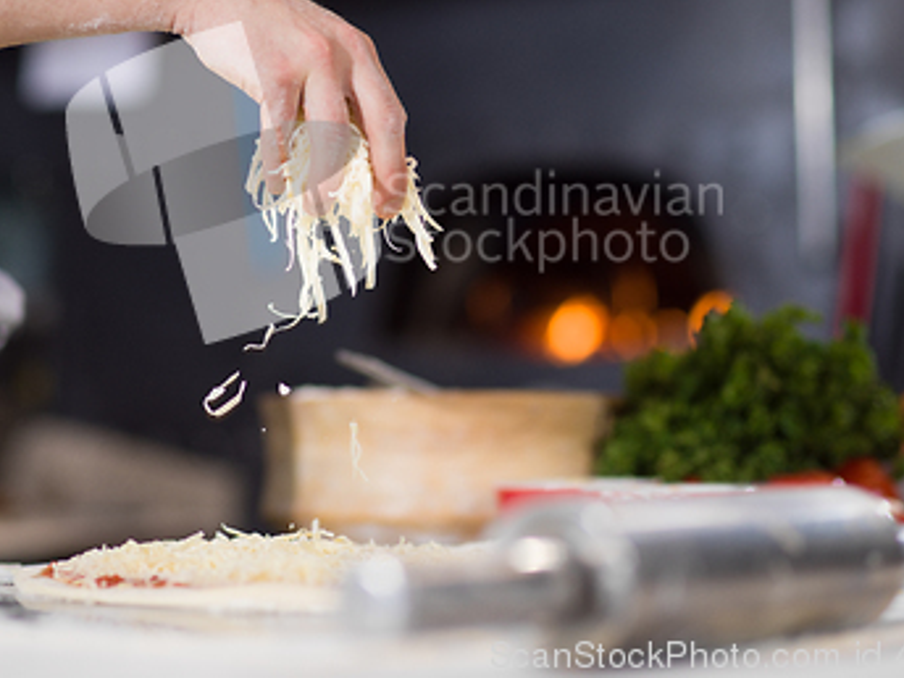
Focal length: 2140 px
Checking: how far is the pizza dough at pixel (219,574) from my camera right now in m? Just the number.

1.35

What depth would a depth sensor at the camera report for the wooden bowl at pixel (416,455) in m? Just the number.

1.79

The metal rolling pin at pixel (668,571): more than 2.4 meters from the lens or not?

nope

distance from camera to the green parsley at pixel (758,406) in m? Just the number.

1.79

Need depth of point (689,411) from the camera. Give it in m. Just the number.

1.82

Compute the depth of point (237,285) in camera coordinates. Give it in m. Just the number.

1.51

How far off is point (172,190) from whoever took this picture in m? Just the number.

1.45

